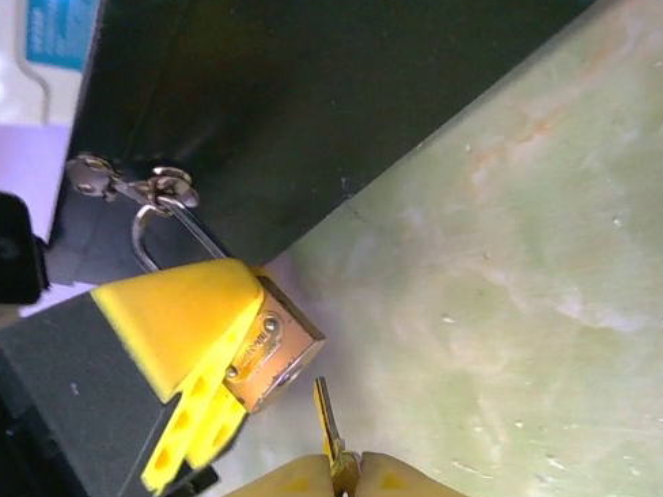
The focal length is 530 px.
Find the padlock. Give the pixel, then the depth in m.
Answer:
(276, 353), 0.140 m

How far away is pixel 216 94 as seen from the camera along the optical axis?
0.14m

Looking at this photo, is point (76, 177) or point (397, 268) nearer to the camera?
point (76, 177)

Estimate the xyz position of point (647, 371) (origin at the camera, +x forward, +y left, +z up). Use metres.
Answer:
(0.120, -0.073, -0.028)

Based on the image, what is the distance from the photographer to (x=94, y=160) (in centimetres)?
15.5

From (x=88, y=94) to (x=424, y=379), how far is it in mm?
135

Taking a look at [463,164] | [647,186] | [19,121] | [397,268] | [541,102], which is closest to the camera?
[647,186]

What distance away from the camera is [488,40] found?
0.13m

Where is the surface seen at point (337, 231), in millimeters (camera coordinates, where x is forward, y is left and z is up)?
(236, -3, 7)

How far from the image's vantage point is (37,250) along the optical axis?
0.20 meters

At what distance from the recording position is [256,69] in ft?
0.44

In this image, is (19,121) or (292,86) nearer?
(292,86)

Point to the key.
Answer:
(326, 420)

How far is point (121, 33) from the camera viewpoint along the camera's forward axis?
0.12 metres

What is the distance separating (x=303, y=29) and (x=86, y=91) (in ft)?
0.19

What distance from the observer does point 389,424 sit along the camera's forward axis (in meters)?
0.20

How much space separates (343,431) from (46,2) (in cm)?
30.7

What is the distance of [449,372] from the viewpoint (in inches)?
6.83

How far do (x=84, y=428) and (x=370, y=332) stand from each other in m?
0.11
